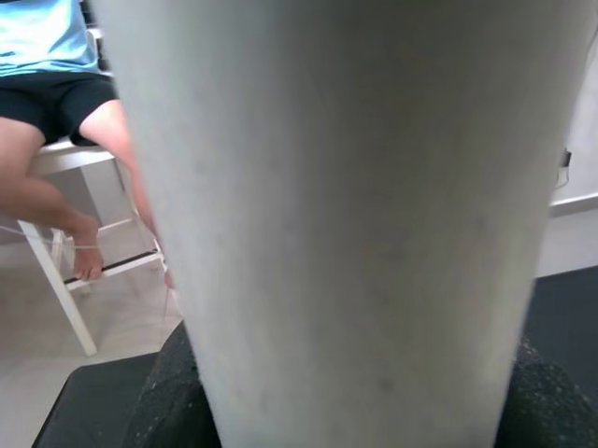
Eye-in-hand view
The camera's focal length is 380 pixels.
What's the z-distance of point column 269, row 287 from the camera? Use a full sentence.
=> From where the picture was taken, point column 269, row 287 is about 5.2cm away.
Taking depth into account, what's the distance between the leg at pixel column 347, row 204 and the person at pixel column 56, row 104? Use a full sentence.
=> The straight-line distance between the leg at pixel column 347, row 204 and the person at pixel column 56, row 104 is 105.2cm.
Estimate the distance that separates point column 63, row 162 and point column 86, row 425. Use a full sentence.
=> As the crow flies, point column 63, row 162 to point column 86, row 425 is 91.8cm.
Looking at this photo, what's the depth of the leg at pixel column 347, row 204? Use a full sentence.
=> Along the camera's viewing axis, the leg at pixel column 347, row 204 is 4.6cm out.
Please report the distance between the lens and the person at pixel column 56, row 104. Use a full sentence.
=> The camera sees the person at pixel column 56, row 104 at a depth of 88.6cm.
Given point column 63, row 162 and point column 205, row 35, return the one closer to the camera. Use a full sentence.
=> The nearer to the camera, of point column 63, row 162 and point column 205, row 35, is point column 205, row 35.
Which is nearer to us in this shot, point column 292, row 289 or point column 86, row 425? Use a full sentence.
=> Of point column 292, row 289 and point column 86, row 425, the camera is closer to point column 292, row 289.
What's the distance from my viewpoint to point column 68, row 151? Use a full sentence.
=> Point column 68, row 151 has a depth from the camera of 93.5cm.
